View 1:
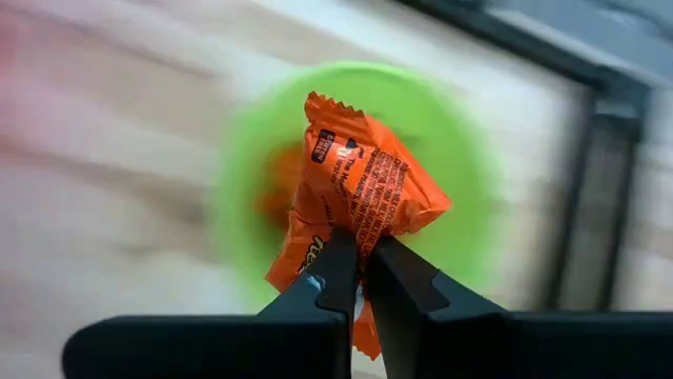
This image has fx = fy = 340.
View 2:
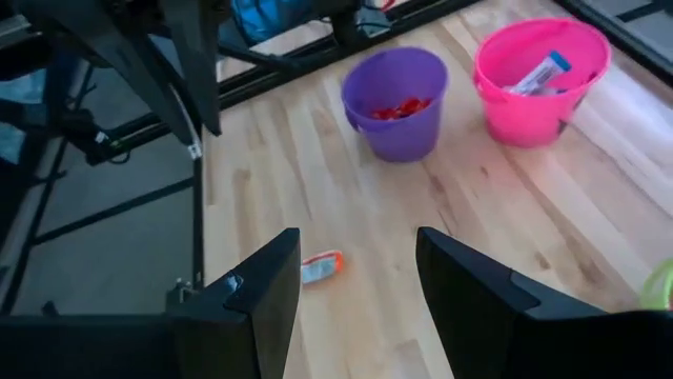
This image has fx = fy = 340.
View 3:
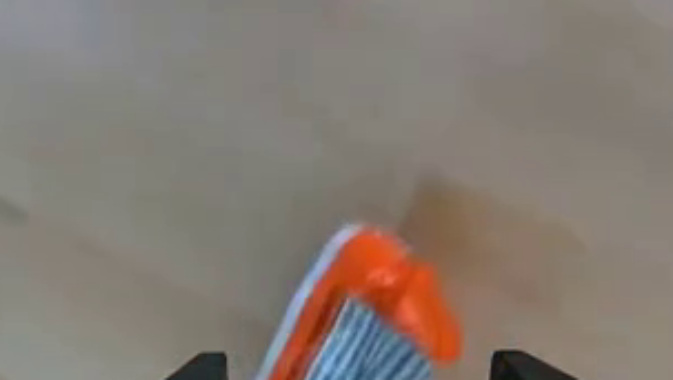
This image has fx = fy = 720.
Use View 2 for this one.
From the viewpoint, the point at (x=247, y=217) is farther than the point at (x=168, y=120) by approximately 40.5 cm.
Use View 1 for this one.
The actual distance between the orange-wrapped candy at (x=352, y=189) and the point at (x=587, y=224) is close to 32.5 cm.
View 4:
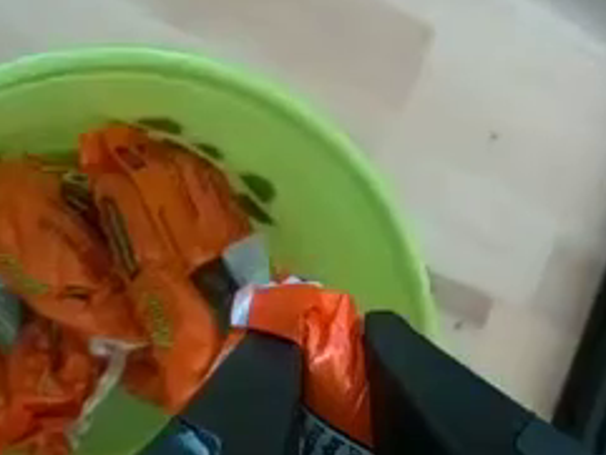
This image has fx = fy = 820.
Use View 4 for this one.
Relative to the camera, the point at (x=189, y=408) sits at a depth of 7.7 cm.
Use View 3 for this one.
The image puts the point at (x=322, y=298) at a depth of 13.4 cm.
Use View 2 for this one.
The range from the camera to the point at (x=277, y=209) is 55.5 cm.
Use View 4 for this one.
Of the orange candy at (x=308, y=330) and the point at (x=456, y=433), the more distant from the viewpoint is the orange candy at (x=308, y=330).
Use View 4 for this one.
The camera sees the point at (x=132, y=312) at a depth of 22.5 cm.
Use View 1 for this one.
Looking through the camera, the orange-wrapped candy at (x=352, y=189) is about 9.2 cm away.
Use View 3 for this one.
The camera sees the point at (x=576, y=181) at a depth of 13.1 cm.
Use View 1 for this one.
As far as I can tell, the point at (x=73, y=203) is 25.4 cm from the camera.
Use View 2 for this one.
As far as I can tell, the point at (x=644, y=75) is 48.9 cm from the camera.
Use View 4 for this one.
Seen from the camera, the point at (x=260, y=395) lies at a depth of 7.9 cm.
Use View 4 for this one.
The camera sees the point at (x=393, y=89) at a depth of 31.9 cm.
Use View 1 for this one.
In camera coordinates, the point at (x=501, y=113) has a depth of 32.3 cm.
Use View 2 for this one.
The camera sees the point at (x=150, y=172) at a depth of 208.9 cm.
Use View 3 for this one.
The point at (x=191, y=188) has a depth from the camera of 15.2 cm.
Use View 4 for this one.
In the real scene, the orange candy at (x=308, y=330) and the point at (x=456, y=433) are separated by 2.9 cm, point to point.
